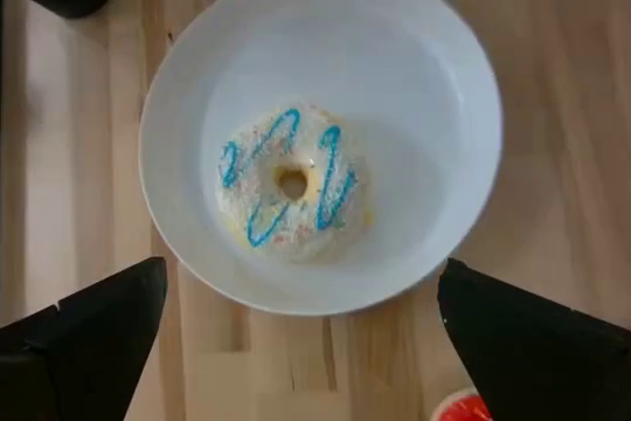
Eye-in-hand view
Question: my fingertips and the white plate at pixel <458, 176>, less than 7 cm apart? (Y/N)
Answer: N

